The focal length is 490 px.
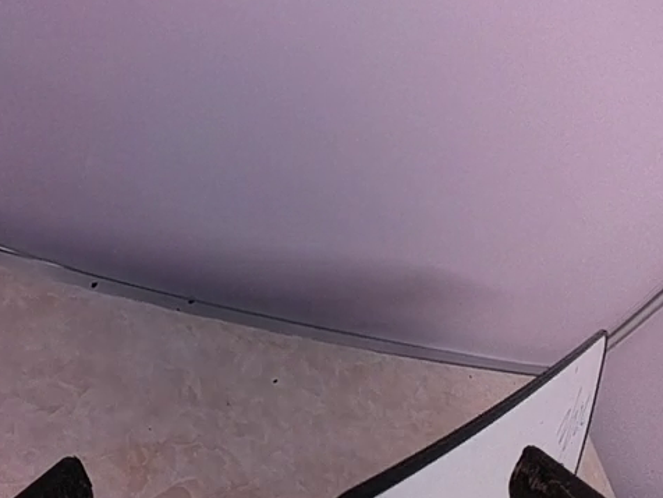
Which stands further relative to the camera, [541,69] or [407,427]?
[407,427]

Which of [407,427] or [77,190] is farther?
[407,427]

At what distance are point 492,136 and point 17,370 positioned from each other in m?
0.46

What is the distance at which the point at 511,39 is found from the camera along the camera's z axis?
1.216 ft

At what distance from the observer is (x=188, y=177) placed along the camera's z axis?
0.40 meters

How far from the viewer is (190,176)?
0.40 metres

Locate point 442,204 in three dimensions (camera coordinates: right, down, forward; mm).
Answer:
(114, -45, 495)

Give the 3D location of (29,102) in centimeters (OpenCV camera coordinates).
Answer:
(-22.5, -11.0, 30.9)

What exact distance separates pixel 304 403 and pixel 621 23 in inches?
19.08

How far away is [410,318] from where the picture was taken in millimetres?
635

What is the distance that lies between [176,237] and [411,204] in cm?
23.0

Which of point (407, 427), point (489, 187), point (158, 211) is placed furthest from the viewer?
point (407, 427)

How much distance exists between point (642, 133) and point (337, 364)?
44.8 centimetres

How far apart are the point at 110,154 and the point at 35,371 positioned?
0.606 ft

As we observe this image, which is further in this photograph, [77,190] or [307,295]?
[307,295]

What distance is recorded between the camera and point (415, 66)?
0.37 metres

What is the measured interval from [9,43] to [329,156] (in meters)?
0.28

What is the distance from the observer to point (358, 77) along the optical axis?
1.215 feet

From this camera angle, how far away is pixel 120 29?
29.4 centimetres

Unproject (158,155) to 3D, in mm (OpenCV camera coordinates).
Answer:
(-140, -76, 376)

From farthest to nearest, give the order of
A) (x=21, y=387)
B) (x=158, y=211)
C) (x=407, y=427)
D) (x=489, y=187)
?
(x=407, y=427)
(x=489, y=187)
(x=158, y=211)
(x=21, y=387)

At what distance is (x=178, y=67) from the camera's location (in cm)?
32.7

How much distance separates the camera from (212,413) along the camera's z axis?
0.41 m
